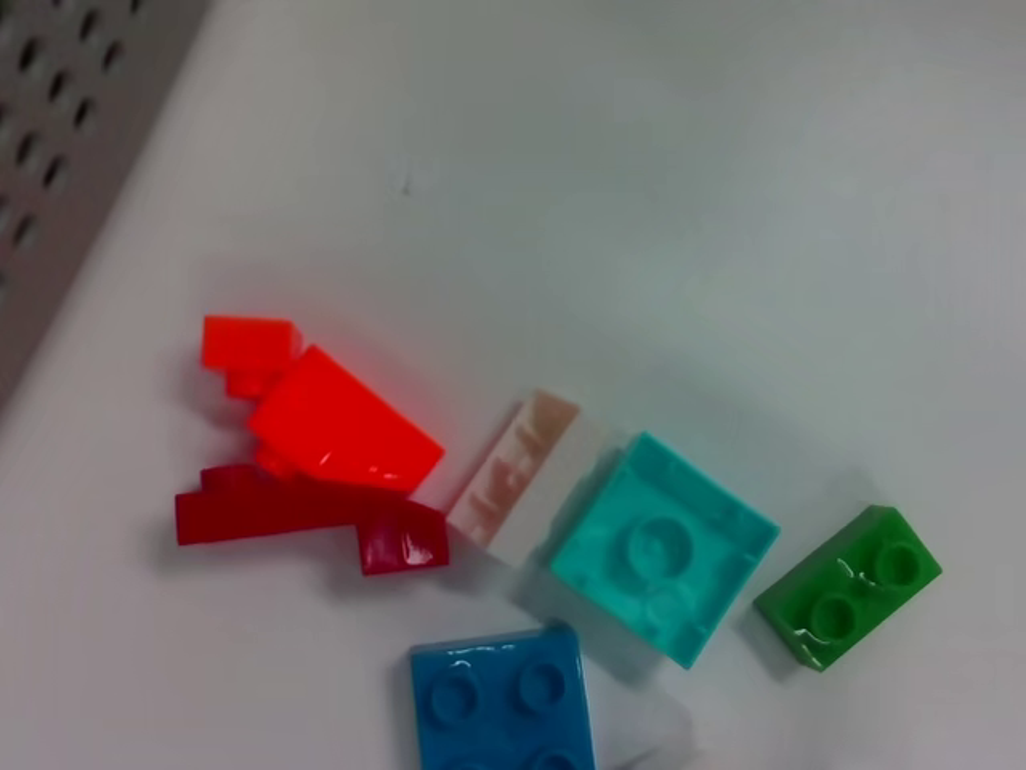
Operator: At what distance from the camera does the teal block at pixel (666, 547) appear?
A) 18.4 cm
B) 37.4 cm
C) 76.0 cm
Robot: A
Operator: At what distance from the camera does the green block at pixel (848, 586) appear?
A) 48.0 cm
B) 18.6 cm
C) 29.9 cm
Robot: B
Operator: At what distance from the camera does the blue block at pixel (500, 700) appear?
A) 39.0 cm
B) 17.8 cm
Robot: B
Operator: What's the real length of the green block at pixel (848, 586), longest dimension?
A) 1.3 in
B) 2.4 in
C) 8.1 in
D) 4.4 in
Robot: A
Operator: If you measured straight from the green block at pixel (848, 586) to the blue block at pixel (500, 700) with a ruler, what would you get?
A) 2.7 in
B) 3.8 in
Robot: A
